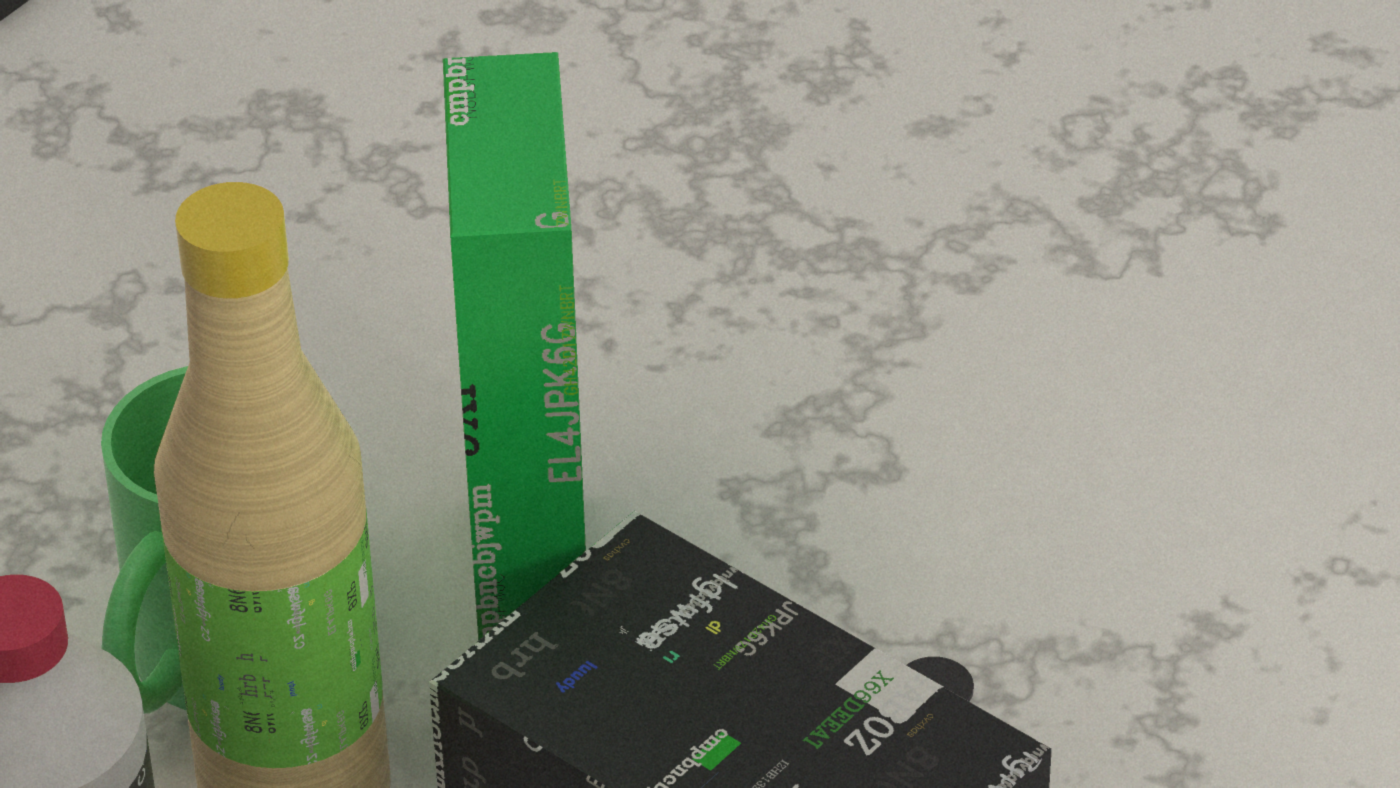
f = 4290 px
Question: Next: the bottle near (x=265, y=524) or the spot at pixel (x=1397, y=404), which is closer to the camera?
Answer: bottle near (x=265, y=524)

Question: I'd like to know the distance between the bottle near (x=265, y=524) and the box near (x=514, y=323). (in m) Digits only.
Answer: 0.10

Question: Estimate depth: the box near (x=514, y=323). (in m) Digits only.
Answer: 1.27

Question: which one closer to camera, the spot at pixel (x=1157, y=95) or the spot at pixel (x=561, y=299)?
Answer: spot at pixel (x=561, y=299)

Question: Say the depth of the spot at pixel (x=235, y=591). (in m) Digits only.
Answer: 1.24

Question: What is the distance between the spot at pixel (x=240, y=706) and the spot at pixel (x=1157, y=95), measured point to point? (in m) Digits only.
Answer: 0.48

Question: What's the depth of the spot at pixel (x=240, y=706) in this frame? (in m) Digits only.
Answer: 1.27

